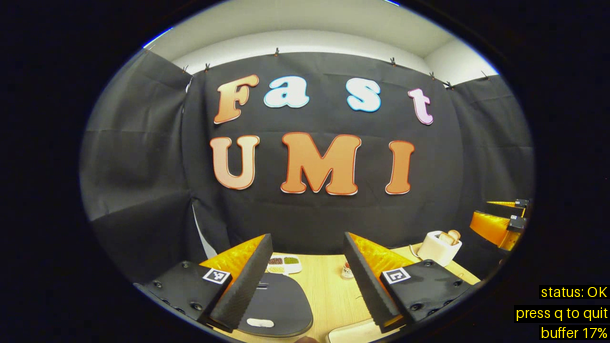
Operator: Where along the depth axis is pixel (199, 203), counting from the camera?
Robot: 32 inches
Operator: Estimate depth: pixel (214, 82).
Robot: 27 inches
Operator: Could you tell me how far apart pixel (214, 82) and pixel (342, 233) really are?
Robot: 51 inches
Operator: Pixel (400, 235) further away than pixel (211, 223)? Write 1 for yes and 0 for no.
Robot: 0
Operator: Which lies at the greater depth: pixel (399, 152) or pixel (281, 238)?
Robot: Pixel (281, 238)
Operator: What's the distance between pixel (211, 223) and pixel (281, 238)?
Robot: 21 inches
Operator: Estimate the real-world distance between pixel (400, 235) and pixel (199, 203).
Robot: 48 inches
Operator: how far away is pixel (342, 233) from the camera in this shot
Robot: 27 inches
